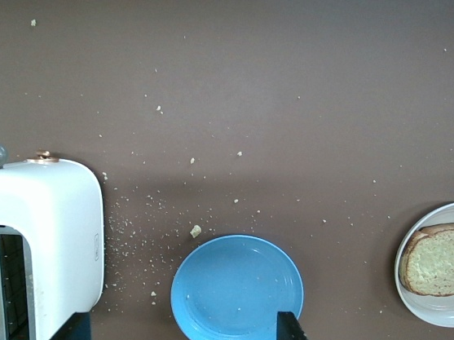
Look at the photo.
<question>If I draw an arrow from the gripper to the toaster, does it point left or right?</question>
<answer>left</answer>
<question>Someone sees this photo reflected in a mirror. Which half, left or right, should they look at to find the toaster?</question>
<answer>right</answer>
